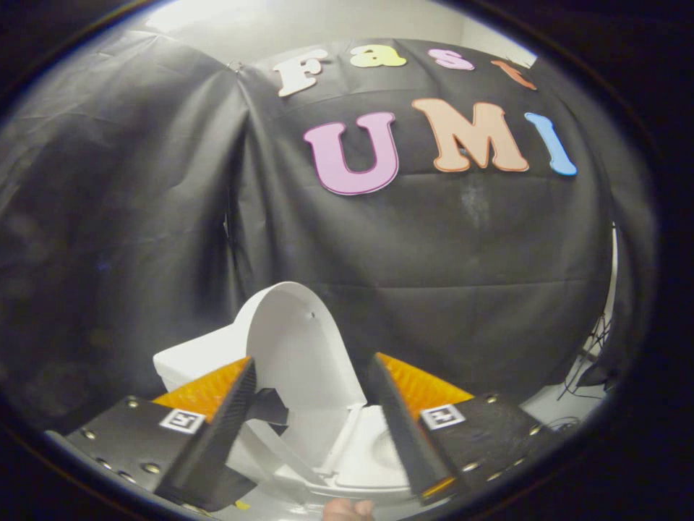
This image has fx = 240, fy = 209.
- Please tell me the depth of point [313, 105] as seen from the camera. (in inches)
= 29.0
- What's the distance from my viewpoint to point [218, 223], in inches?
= 25.1
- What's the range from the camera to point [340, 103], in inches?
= 27.7
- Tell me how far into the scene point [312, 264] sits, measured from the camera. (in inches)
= 31.5
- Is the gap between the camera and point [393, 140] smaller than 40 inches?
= Yep
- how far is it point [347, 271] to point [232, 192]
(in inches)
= 19.6
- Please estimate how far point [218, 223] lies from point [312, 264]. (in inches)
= 13.7
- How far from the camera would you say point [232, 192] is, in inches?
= 27.8
